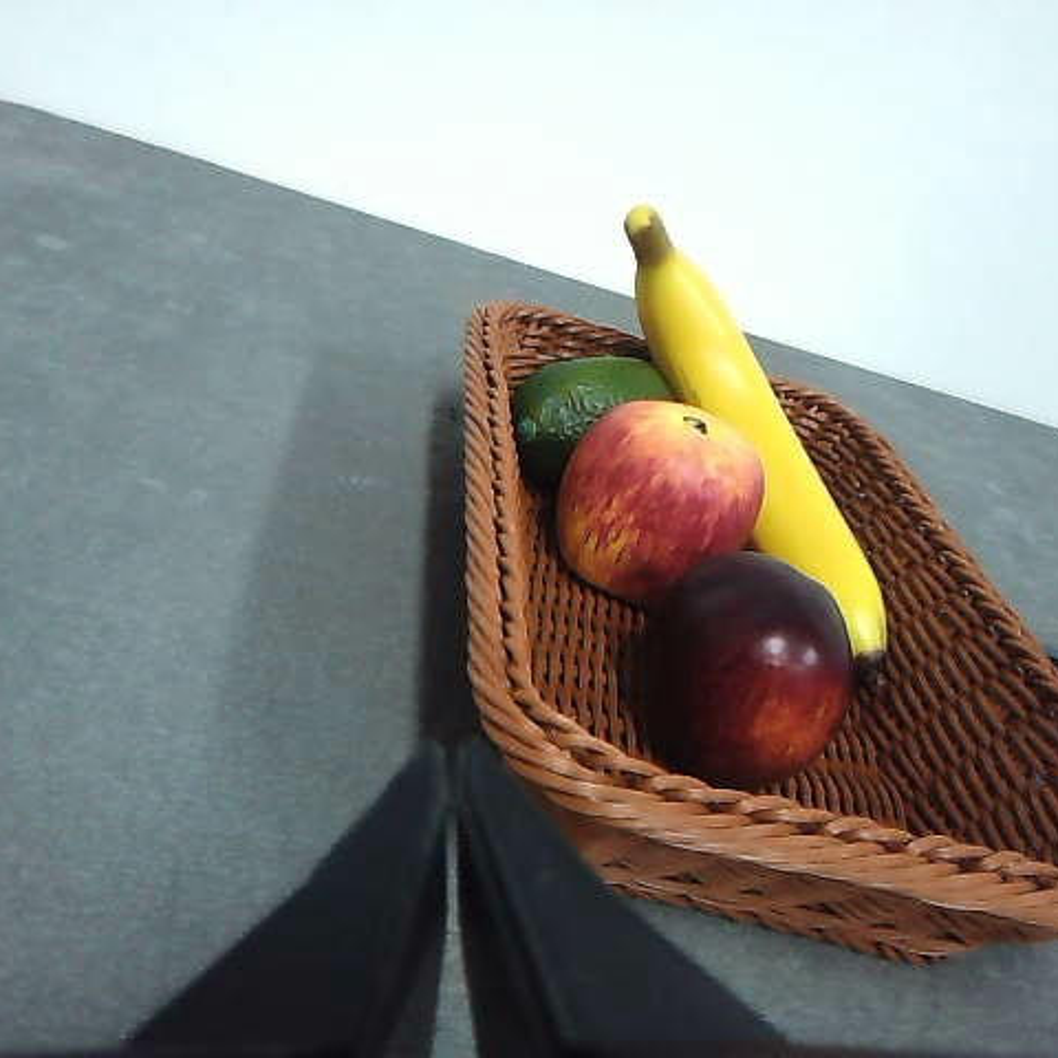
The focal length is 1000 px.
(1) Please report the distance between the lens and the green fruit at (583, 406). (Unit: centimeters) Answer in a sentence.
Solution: Measured from the camera, the green fruit at (583, 406) is 39.4 cm away.
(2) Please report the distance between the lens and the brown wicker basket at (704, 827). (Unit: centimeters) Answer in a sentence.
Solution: Measured from the camera, the brown wicker basket at (704, 827) is 21.3 cm away.
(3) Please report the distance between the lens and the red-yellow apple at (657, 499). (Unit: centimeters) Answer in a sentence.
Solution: Measured from the camera, the red-yellow apple at (657, 499) is 33.3 cm away.
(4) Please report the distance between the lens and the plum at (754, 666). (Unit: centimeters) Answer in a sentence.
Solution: Measured from the camera, the plum at (754, 666) is 27.1 cm away.
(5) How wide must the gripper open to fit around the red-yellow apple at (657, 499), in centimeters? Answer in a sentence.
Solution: The red-yellow apple at (657, 499) is roughly 6.9 cm across.
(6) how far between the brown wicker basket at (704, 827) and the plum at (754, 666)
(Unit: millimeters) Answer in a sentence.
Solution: Taking depth into account, the brown wicker basket at (704, 827) and the plum at (754, 666) are 70 mm apart.
